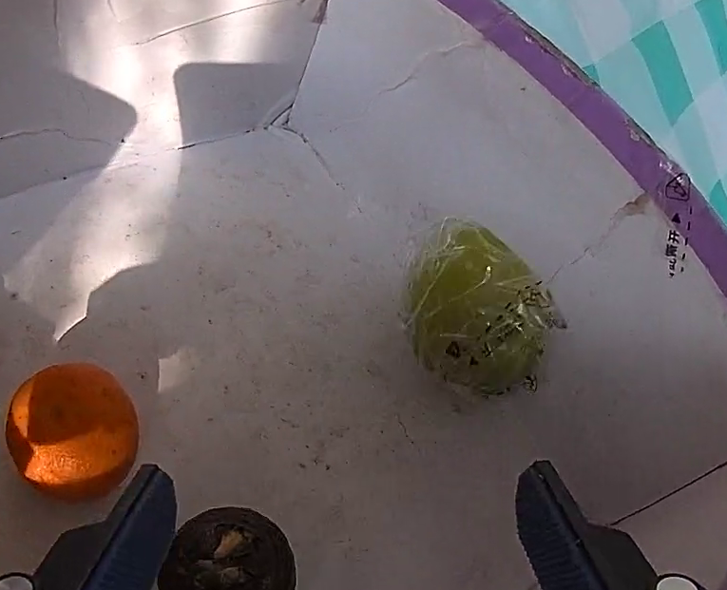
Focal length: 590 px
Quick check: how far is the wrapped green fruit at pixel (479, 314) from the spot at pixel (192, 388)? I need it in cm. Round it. 10
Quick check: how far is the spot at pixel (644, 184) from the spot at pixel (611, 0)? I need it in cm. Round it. 17
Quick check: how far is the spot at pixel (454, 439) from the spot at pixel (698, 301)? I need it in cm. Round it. 10
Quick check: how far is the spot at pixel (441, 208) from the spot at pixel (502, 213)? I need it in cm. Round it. 3
